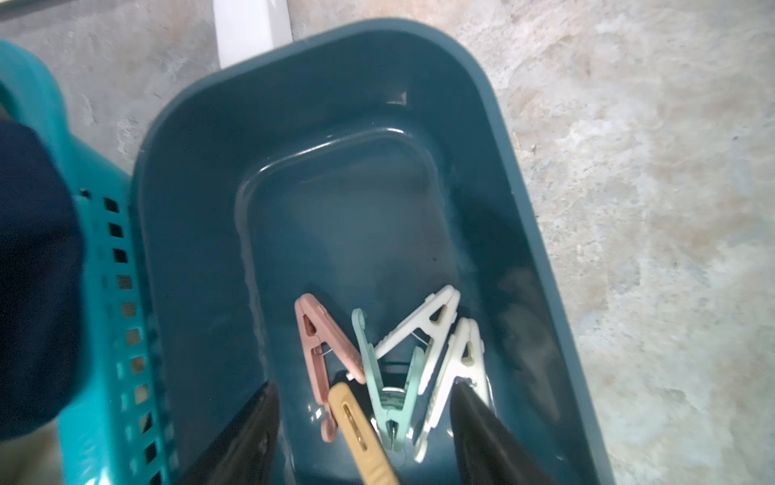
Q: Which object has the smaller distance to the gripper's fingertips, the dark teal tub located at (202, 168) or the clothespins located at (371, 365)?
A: clothespins
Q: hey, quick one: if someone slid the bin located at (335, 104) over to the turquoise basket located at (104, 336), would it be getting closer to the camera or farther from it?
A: closer
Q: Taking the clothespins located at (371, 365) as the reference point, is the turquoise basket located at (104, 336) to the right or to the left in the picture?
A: left
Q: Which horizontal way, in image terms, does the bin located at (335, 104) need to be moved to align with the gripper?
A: right
